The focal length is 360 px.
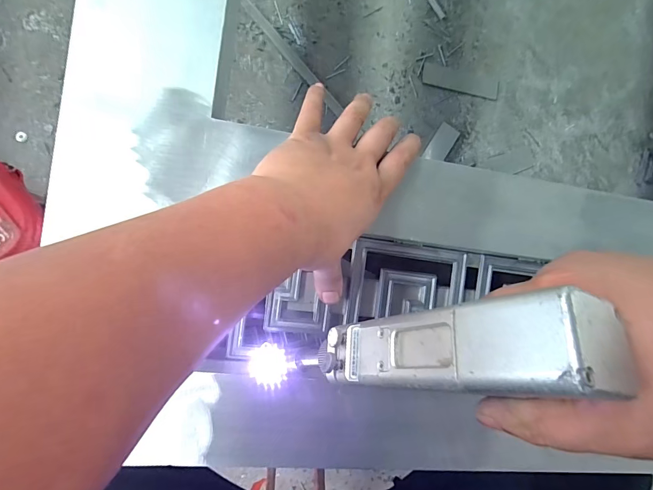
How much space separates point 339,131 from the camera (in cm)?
26.7

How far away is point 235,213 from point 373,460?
232mm

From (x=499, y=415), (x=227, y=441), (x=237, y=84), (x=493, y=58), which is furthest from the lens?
(x=493, y=58)

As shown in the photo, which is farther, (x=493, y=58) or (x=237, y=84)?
(x=493, y=58)

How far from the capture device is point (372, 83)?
81.3cm

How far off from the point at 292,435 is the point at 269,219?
191 mm

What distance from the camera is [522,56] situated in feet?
2.888

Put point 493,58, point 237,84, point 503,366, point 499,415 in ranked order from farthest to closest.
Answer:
point 493,58, point 237,84, point 499,415, point 503,366

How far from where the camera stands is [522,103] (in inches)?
34.87

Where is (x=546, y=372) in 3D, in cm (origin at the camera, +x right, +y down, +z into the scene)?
(6.6, 3.8, 10.8)

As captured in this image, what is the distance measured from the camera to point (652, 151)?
3.113 ft

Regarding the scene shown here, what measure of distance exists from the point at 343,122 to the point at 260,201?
0.404 feet

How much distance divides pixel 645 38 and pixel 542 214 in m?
1.020

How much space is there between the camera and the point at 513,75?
2.882ft

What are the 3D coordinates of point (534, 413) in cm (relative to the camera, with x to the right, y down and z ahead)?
(8.8, 7.1, 15.2)

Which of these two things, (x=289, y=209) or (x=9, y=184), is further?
(x=9, y=184)

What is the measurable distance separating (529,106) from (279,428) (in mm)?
947

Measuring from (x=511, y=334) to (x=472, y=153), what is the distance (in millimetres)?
840

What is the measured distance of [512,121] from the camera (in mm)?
885

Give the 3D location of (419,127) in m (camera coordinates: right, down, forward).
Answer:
(0.218, -0.276, 0.840)

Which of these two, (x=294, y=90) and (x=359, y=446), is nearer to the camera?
(x=359, y=446)

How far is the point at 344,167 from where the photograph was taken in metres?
0.250

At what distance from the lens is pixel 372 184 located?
26.0cm
